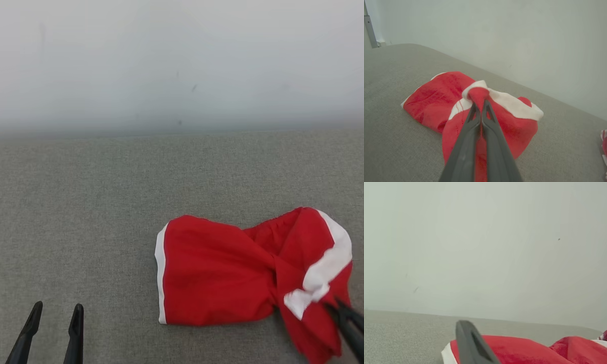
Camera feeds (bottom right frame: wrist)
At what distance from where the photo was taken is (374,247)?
0.532 meters

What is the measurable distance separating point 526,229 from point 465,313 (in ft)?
0.851

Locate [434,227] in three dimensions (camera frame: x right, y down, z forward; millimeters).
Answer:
(-115, -104, 587)

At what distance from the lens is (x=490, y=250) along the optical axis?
26.52 inches

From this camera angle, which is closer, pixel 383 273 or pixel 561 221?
pixel 383 273

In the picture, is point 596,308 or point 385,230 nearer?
point 385,230

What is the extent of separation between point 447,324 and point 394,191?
0.301 metres

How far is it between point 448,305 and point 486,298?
10.7cm

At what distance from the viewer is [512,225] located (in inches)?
26.69

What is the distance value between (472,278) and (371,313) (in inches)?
12.74

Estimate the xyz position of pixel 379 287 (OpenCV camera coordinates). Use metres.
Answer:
(-0.244, 0.031, 0.565)

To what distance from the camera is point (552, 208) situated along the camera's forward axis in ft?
2.345

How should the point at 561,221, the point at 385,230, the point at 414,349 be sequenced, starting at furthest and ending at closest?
1. the point at 561,221
2. the point at 385,230
3. the point at 414,349

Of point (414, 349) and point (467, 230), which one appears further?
point (467, 230)

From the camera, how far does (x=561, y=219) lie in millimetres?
738

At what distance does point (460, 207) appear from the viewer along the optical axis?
60.2cm

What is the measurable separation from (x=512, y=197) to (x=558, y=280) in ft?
0.920

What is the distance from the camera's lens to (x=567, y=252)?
0.782 metres

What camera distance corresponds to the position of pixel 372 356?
0.278m

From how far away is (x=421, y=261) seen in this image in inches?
23.50

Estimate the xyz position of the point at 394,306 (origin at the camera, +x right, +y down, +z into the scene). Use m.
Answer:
(-0.221, 0.082, 0.599)

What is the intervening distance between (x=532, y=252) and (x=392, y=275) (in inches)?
14.45

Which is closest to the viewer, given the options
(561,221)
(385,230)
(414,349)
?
(414,349)
